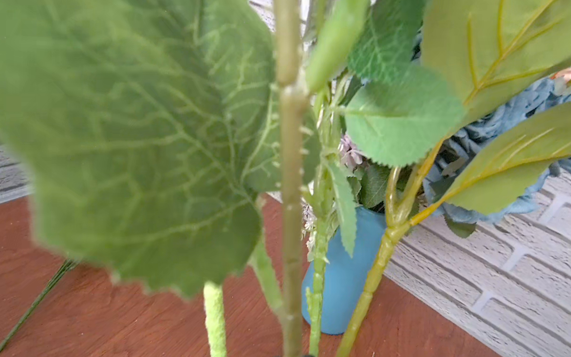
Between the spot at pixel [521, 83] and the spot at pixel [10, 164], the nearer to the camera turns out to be the spot at pixel [521, 83].
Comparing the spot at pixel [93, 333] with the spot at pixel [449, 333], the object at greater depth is the spot at pixel [449, 333].
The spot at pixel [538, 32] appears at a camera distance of 15.3 centimetres.
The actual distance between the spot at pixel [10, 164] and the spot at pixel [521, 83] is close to 78.2 centimetres.
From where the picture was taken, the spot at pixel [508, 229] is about 48.8 centimetres away.
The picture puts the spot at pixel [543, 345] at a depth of 49.8 centimetres.
